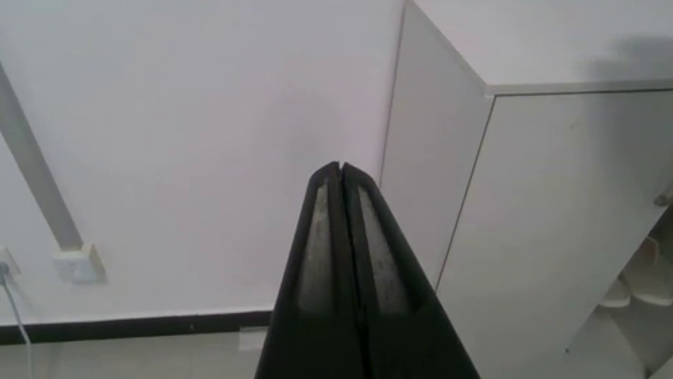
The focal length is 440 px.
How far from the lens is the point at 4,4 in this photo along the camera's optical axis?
543mm

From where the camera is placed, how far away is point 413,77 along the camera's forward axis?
58.5cm

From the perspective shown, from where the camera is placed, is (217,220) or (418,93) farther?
(217,220)

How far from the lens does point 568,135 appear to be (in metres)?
0.423

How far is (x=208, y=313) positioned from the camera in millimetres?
1005

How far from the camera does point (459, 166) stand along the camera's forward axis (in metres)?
0.458

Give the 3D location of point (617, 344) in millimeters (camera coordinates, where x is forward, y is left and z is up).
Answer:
(948, -577, -321)

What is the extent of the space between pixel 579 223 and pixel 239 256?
2.019ft

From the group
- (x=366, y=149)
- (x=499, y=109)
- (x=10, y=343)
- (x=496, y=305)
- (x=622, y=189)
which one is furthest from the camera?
(x=10, y=343)

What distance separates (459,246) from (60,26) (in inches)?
22.80

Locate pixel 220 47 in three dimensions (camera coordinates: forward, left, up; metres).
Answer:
(0.617, 0.163, 0.199)

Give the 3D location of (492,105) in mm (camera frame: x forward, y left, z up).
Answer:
(388, -132, 71)

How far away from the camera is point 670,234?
839 mm

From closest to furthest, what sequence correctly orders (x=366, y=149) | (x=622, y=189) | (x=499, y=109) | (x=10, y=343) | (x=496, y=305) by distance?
(x=499, y=109) < (x=622, y=189) < (x=496, y=305) < (x=366, y=149) < (x=10, y=343)

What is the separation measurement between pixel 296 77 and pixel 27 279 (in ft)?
2.323

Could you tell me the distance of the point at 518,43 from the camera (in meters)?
0.456

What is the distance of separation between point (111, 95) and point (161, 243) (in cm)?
32.3

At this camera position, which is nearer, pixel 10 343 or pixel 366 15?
pixel 366 15

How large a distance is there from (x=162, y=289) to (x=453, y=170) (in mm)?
722

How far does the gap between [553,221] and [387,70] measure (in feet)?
1.039

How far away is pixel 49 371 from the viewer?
954 mm

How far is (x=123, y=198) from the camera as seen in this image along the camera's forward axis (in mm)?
762

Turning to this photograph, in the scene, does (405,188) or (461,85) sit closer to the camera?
(461,85)
